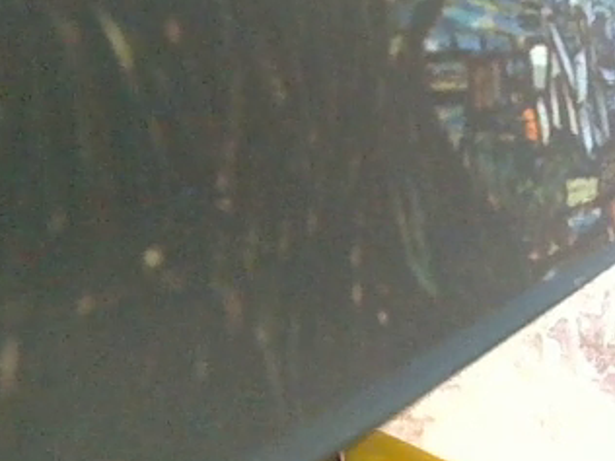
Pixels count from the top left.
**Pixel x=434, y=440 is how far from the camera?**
29.2 centimeters from the camera.

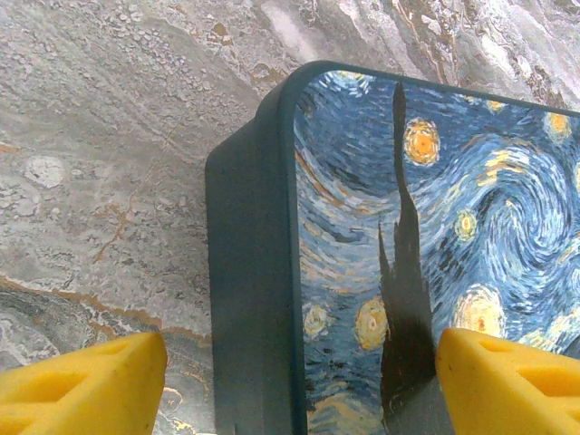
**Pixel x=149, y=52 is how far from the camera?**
13.2 centimeters from the camera.

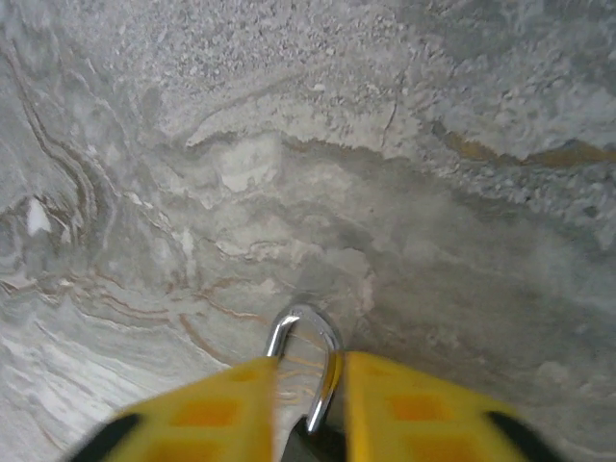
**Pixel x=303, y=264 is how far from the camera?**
10.7 centimeters from the camera.

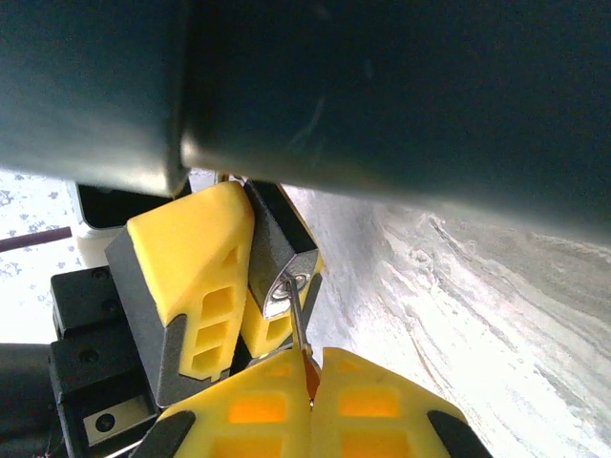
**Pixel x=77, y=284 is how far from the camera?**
14.4 centimeters from the camera.

